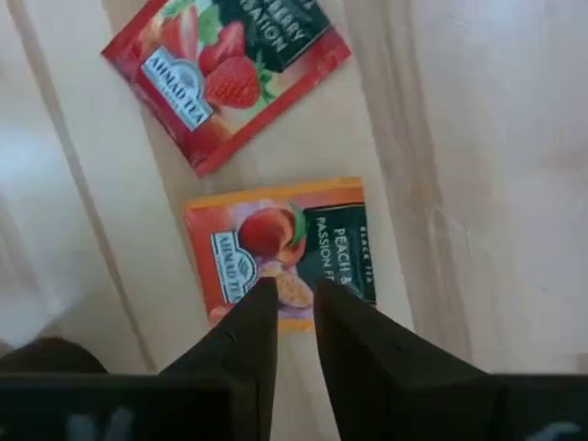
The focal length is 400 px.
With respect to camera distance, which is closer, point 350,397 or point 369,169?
point 350,397

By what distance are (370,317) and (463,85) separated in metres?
0.10

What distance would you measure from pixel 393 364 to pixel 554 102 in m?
0.12

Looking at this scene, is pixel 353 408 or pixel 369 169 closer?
pixel 353 408

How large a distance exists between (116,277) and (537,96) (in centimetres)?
18.6

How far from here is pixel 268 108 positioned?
150 millimetres

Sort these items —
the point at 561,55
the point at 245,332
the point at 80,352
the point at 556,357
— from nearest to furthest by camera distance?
the point at 245,332
the point at 561,55
the point at 556,357
the point at 80,352

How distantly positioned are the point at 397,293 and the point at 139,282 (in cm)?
11.8

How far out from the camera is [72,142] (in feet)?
0.56

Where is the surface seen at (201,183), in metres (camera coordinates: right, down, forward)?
(-0.039, -0.016, 0.165)

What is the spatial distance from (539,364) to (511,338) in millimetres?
15

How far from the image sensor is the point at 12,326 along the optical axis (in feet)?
0.67

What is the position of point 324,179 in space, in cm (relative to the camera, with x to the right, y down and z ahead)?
(1.1, -1.6, 15.8)

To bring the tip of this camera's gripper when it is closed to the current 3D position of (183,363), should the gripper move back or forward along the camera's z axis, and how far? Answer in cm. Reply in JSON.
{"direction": "back", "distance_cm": 4.9}

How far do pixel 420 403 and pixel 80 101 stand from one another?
174 mm

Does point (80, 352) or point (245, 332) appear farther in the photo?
point (80, 352)

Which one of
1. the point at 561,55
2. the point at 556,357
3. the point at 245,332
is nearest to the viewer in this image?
the point at 245,332

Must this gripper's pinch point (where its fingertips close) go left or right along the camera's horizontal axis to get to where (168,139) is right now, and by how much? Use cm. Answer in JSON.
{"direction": "left", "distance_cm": 5.3}

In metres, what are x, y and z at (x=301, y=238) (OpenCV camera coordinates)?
(0.003, 0.007, 0.162)

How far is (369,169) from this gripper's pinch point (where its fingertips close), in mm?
66

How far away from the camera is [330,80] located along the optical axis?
0.484 feet

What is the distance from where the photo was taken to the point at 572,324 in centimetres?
15.9

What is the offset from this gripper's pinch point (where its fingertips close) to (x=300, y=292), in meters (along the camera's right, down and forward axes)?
(0.002, 0.011, 0.060)

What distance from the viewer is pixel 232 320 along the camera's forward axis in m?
0.08

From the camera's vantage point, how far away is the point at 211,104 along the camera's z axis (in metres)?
0.15

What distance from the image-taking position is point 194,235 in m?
0.17

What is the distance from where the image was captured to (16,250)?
0.626 feet
